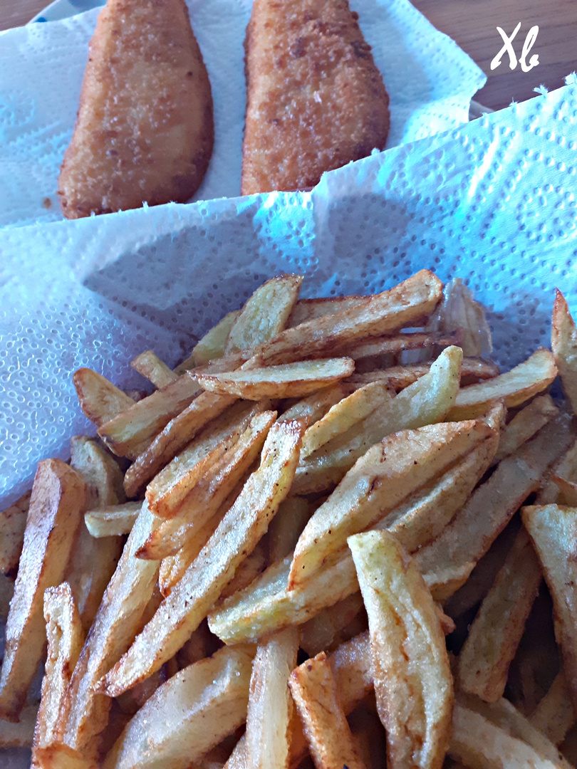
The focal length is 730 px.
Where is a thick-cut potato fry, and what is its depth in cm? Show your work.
Pixel: (212, 563)
Edges: (115, 694), (300, 426)
Size in the image = √((300 − 115)² + (694 − 426)²) = 326 px
Physical size ≈ 7.8 cm
Distance from the camera = focal length × physical size / size in the image = 730 × 7.8 / 326 = 17.5 cm
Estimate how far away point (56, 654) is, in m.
0.189
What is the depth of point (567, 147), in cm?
22.7
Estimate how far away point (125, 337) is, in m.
0.253
